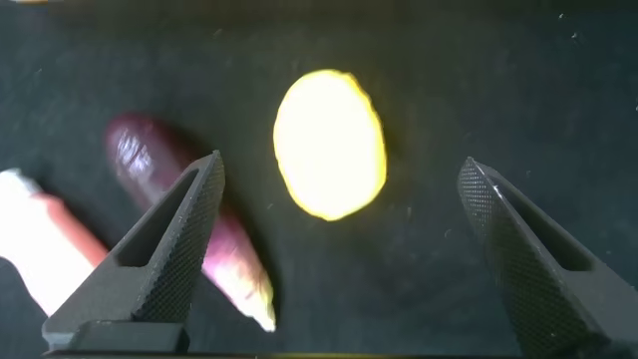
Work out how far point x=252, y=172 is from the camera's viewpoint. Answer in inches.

Maybe 8.6 inches.

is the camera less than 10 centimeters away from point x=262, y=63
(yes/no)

no

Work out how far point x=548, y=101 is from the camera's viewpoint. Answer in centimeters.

About 19.4 centimeters.

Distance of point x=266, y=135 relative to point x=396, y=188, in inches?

It's about 3.6 inches.

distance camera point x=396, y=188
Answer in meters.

Close to 0.212 meters.

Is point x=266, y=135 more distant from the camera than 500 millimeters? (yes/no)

no

